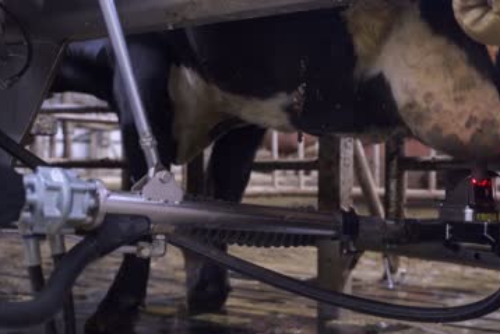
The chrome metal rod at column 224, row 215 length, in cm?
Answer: 46.8
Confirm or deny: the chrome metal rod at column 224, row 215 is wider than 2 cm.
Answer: Yes
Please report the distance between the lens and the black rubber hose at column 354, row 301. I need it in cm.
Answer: 257.7
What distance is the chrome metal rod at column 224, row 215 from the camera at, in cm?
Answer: 239.5
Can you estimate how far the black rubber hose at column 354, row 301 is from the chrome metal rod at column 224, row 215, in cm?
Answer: 36.6
